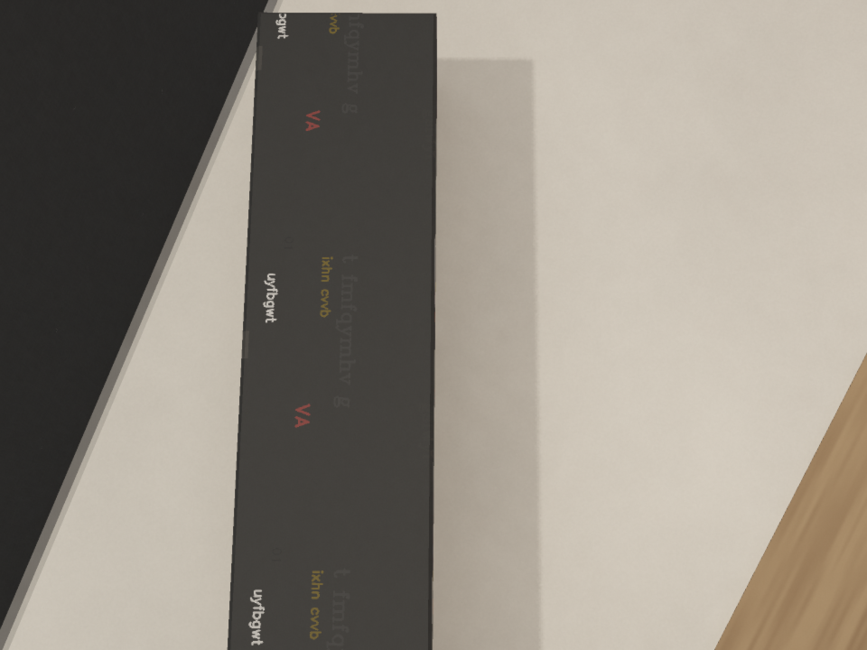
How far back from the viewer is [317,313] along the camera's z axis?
28.3 centimetres

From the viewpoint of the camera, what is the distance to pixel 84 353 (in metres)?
0.991

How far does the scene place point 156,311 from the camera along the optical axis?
323mm

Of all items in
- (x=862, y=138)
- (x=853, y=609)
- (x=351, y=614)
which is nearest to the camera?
(x=351, y=614)

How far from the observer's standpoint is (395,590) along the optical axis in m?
0.268

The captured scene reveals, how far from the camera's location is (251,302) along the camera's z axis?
0.932ft

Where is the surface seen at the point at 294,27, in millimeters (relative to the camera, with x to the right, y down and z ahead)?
(-33, -70, 302)

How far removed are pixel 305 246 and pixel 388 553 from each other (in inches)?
2.78

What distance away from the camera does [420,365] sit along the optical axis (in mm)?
280

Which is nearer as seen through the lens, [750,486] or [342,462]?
[342,462]

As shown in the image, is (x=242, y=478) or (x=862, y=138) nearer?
(x=242, y=478)

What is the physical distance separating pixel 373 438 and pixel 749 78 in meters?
0.146

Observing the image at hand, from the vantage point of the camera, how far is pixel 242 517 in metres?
0.272

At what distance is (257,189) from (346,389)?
5.1 centimetres

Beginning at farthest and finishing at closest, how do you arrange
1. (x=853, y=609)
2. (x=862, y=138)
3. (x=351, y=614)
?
1. (x=862, y=138)
2. (x=853, y=609)
3. (x=351, y=614)

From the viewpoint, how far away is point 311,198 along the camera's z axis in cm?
29.0

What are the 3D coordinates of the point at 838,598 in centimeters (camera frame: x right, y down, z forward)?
(9.6, 6.5, 30.3)

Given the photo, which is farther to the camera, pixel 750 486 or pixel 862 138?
pixel 862 138

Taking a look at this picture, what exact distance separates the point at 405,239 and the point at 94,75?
60.9cm

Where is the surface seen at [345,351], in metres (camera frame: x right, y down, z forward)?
(-0.019, 0.006, 0.281)

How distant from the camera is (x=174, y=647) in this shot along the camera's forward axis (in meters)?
0.302

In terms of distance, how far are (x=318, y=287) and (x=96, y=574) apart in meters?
0.090

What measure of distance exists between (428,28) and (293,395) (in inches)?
3.65
